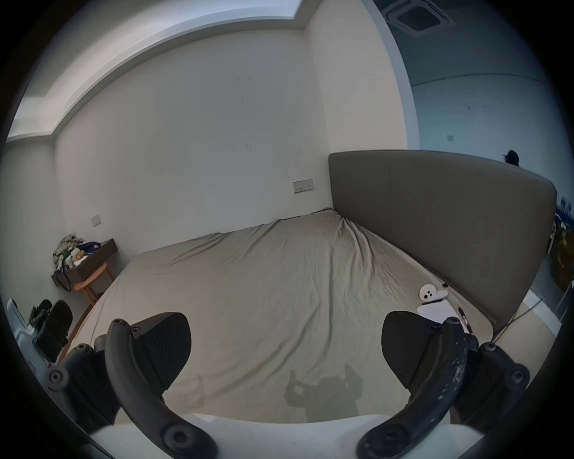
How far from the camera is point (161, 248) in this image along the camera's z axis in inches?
51.66

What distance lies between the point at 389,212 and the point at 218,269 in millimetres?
977

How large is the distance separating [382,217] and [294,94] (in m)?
1.180

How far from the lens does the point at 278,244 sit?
3.533 ft

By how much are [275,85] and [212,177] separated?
0.926 metres

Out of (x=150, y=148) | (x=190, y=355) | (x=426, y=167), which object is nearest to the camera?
(x=190, y=355)

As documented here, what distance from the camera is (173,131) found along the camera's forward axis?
1.028 m

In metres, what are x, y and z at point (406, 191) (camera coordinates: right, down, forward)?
(0.532, -0.172, 0.630)

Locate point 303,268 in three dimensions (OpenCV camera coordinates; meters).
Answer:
(0.079, 0.188, 0.802)

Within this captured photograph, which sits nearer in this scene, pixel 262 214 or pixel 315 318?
pixel 315 318

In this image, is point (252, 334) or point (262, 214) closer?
point (252, 334)

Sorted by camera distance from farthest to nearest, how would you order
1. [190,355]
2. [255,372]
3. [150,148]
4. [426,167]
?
[150,148], [426,167], [190,355], [255,372]

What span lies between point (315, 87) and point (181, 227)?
1.691 metres

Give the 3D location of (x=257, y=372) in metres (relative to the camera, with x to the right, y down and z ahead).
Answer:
(-0.085, 0.405, 0.368)

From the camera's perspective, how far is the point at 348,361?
36.1 centimetres

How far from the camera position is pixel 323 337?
453 millimetres

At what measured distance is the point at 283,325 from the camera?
52.3 cm

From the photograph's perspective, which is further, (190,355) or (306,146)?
(306,146)

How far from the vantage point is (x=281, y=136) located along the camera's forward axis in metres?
1.243

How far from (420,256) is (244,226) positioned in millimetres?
1285

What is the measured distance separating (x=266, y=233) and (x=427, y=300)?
107.2 cm

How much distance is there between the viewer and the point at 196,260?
3.345 ft

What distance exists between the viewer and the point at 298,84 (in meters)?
1.093
